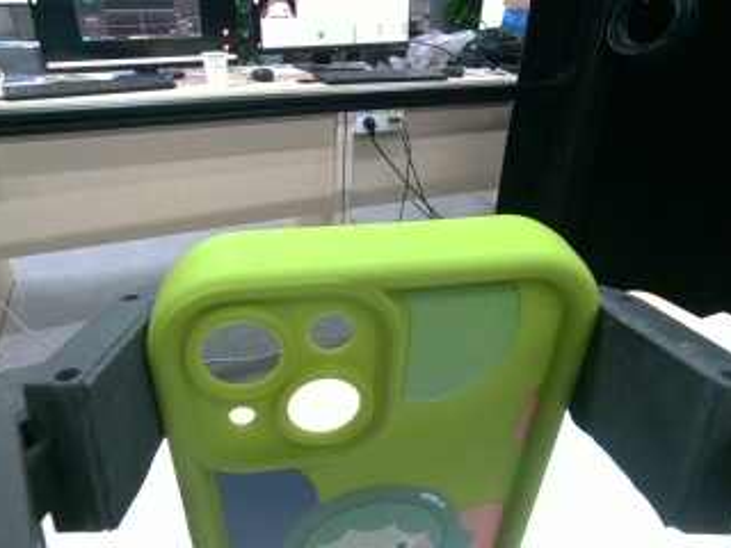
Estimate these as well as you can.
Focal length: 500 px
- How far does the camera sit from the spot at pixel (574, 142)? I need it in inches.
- 52.2 inches.
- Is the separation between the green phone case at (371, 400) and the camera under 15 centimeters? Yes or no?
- Yes.
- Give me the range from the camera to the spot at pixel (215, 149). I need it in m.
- 1.459 meters.
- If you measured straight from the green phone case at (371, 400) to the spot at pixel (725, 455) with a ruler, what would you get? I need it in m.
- 0.051 meters.
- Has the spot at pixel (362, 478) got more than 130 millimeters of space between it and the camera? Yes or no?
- No.
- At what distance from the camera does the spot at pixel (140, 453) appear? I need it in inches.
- 3.0 inches.
